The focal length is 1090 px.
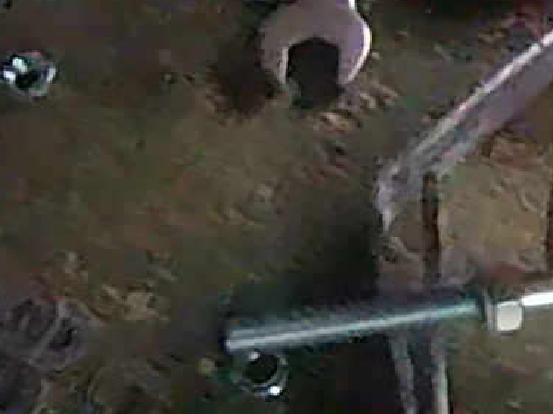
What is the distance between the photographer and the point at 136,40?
437mm

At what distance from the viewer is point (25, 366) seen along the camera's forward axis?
402 millimetres

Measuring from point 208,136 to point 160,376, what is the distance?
3.45 inches

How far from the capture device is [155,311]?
0.403m

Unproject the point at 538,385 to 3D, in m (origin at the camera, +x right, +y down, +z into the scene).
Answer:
(0.091, 0.063, 0.377)

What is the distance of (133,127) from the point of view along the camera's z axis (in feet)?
1.389

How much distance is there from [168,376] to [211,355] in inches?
0.62

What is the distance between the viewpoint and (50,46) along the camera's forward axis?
17.10 inches

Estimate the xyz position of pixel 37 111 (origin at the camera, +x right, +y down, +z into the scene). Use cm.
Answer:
(-8.7, -3.7, 42.9)

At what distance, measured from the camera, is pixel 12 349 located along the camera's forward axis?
1.326ft

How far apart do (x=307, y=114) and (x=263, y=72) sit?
2.4 centimetres

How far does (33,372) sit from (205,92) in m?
0.115

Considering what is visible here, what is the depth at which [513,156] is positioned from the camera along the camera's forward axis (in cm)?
40.1

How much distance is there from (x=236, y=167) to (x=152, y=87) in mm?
47

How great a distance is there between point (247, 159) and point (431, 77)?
78 millimetres

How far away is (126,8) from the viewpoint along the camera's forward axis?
1.443 ft

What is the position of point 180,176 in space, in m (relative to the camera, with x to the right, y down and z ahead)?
(-0.034, -0.012, 0.414)

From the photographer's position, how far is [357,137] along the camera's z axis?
41.8 cm
